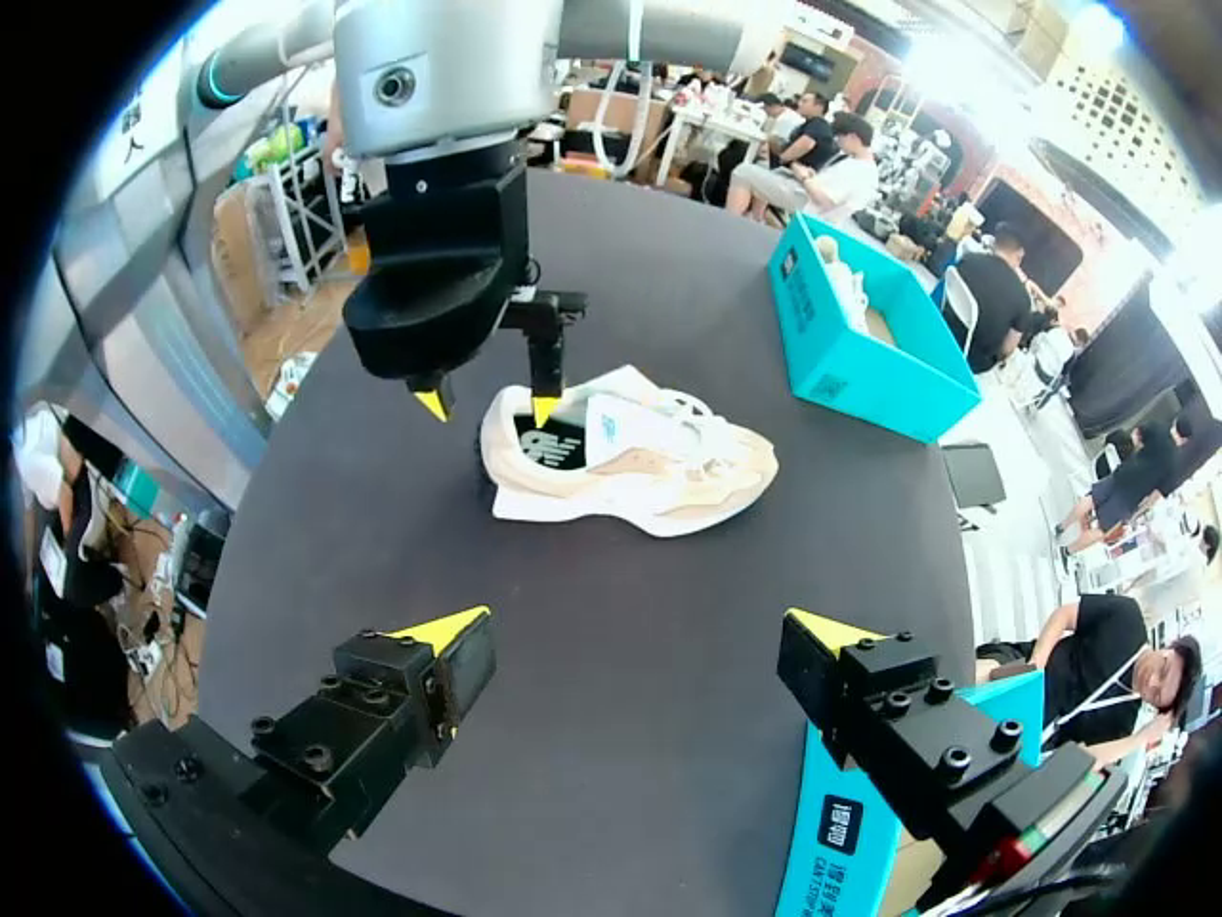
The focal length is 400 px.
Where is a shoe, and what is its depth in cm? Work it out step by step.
Location: (631, 449)
Endpoints: (621, 518), (638, 370)
Size in pixels = √((638 − 621)² + (518 − 370)²) = 149 px
Physical size ≈ 13.3 cm
Distance = focal length × physical size / size in pixels = 400 × 13.3 / 149 = 35.7 cm
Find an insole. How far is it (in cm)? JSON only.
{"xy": [554, 444], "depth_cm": 36.1}
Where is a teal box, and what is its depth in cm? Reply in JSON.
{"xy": [913, 386], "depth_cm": 46.1}
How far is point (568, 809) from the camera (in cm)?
24.5
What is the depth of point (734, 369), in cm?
52.3
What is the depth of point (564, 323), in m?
0.22
